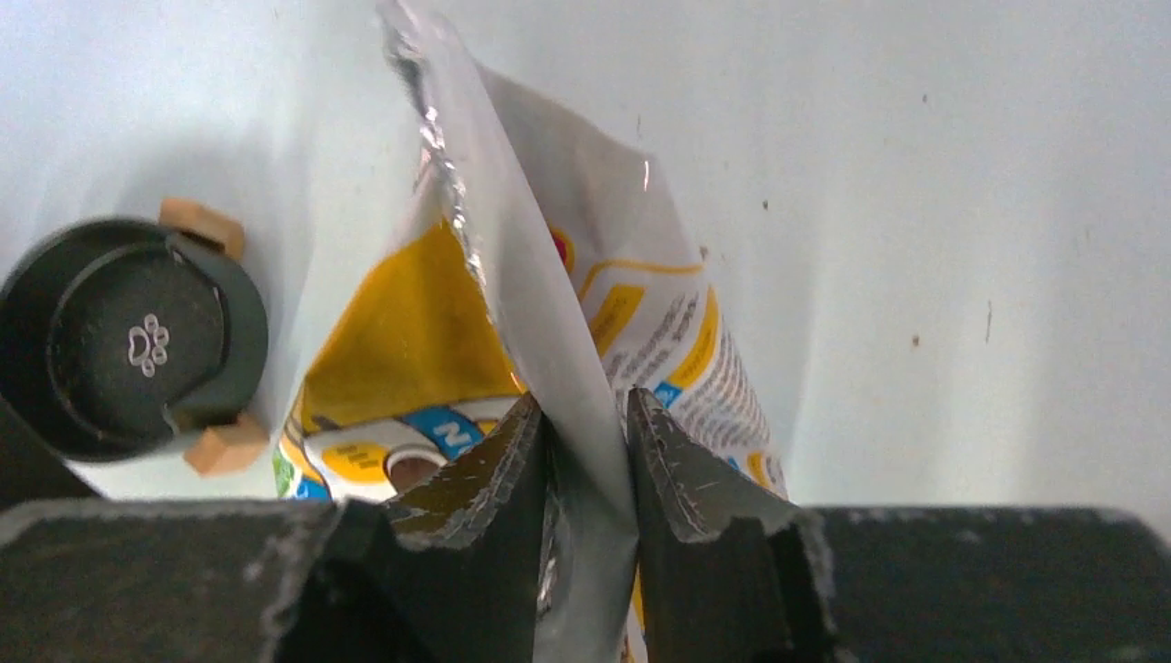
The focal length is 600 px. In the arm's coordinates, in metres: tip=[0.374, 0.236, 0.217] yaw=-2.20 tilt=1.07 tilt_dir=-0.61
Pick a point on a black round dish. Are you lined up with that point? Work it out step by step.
Black round dish: pixel (131, 310)
Going straight down, the gripper lands at: (588, 402)
Gap right in the image ≈ -0.267 m
Gap up in the image ≈ 0.064 m
Image right, in the arm's axes = (cos(yaw), sin(yaw)) = (cos(-2.20), sin(-2.20)) = (-0.589, -0.808)
Image up, in the arm's axes = (-sin(yaw), cos(yaw)) = (0.808, -0.589)
Move = gap right · image right + gap up · image up = -0.267 · (-0.589, -0.808) + 0.064 · (0.808, -0.589) = (0.209, 0.178) m
Target = tip + move = (0.374, 0.236) + (0.209, 0.178) = (0.583, 0.414) m
Length of the move = √(0.209² + 0.178²) = 0.275 m
Lined up (within 0.02 m)? 0.275 ≥ 0.02, so no
